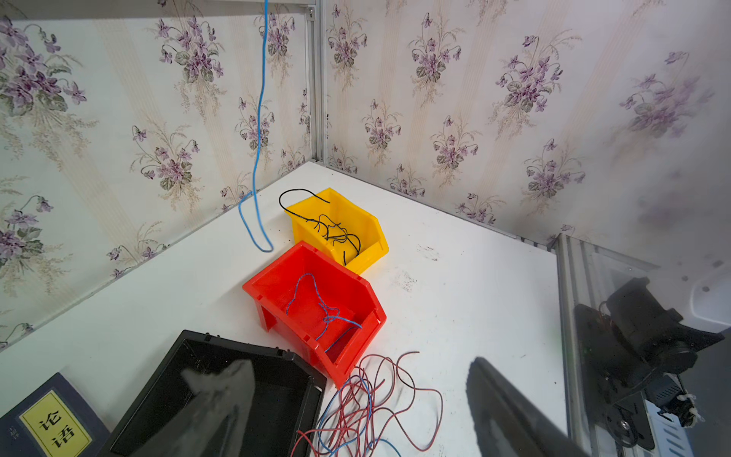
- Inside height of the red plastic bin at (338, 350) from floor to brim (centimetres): 7
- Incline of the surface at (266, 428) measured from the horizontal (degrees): 0
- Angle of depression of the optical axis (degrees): 40
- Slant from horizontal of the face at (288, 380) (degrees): 87
